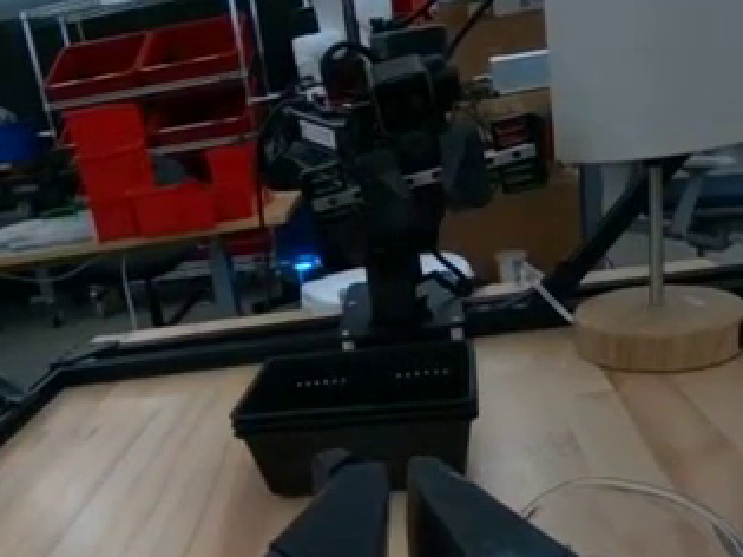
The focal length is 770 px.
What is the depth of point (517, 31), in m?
2.46
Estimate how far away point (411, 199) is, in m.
0.59
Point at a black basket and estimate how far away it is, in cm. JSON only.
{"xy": [383, 404], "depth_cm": 47.3}
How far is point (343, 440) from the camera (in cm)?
48.2
